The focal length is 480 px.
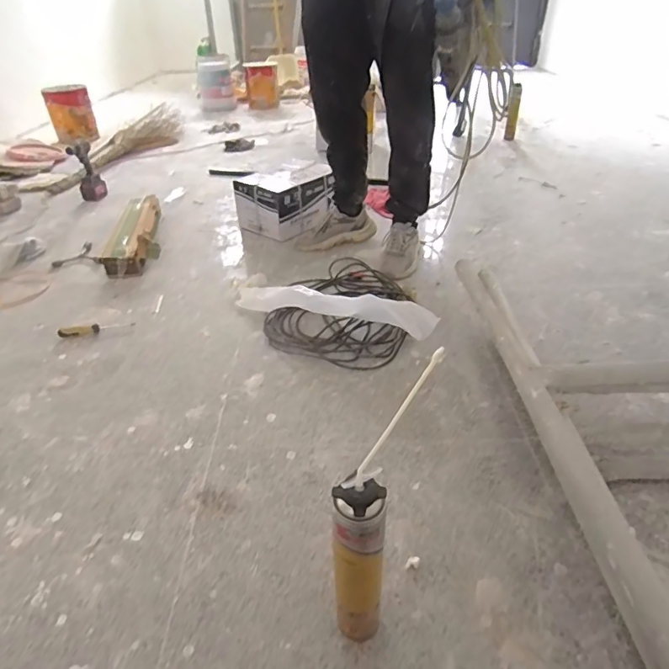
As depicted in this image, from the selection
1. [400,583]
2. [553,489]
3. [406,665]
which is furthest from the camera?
[553,489]

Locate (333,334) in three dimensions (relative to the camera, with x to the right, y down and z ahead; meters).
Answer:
(-0.002, 0.000, 1.286)

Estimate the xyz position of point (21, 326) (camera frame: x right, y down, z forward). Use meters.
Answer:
(-0.919, -0.022, 1.395)

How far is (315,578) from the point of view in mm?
774

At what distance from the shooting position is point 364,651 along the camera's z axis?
0.684m

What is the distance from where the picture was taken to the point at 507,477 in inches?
36.49

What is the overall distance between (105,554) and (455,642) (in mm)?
587

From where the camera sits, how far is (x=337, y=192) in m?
1.701

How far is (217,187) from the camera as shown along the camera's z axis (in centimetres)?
239.5

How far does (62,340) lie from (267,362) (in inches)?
23.59

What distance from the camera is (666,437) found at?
3.054 ft

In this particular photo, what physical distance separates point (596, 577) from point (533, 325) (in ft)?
2.411

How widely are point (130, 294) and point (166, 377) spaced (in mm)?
467

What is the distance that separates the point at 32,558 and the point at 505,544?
31.77 inches

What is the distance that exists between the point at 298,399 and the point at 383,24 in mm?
963

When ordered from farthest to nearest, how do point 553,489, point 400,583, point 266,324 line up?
point 266,324 → point 553,489 → point 400,583

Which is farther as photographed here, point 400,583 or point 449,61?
point 449,61

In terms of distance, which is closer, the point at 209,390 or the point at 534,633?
the point at 534,633

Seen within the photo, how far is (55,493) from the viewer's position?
0.921 metres

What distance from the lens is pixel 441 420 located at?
1051 mm

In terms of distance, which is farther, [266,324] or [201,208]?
[201,208]

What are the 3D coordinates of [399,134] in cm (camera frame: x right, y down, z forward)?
(19.3, -59.8, 141.8)

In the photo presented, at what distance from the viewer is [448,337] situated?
1.325 metres
